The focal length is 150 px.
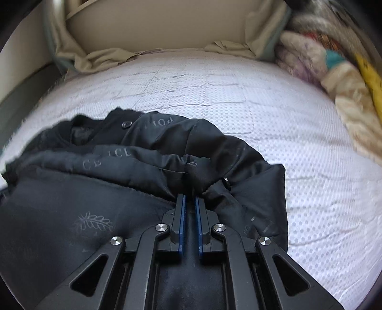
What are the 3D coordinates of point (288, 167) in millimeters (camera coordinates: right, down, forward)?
(119, 5, 148)

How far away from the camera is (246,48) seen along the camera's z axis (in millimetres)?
449

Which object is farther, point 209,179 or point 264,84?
point 264,84

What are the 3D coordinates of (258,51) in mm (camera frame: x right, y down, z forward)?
(271, -432, 400)

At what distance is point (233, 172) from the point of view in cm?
12.4

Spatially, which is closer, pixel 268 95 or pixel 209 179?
pixel 209 179

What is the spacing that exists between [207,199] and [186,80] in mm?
287

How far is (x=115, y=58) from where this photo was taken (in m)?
0.490

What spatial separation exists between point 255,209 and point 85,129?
265 mm

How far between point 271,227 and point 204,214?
56mm

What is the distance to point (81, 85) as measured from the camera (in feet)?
1.357

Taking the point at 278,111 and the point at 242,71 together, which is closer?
the point at 278,111

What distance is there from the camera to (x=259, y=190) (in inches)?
4.32

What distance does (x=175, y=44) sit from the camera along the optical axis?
56.1cm

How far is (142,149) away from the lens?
150 mm

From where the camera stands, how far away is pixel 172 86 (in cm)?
28.6

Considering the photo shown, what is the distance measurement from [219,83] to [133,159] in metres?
0.243

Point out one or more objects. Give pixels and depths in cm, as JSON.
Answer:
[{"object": "jacket", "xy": [143, 167], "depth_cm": 13.3}]
